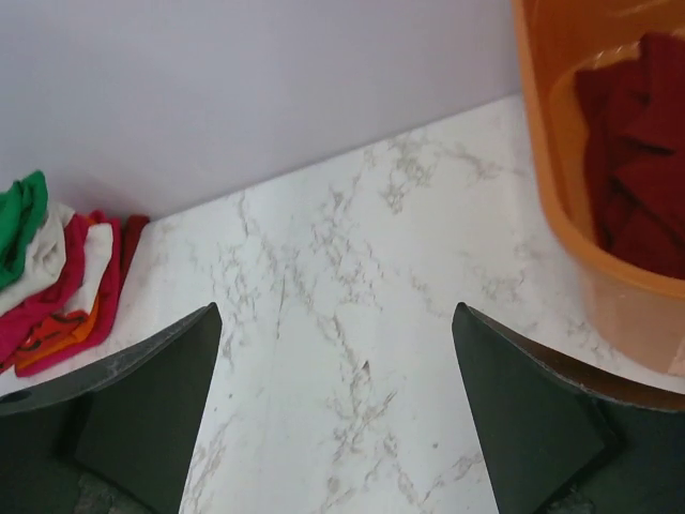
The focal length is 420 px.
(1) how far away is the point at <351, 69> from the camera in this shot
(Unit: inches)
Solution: It's roughly 19.5 in from the lens.
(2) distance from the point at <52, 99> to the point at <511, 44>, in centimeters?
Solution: 57.9 cm or so.
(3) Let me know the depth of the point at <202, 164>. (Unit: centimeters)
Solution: 63.7 cm or so.
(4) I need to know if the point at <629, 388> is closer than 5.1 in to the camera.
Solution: yes
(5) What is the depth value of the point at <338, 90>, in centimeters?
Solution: Roughly 51.9 cm.
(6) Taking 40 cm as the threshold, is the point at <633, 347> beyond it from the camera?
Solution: no
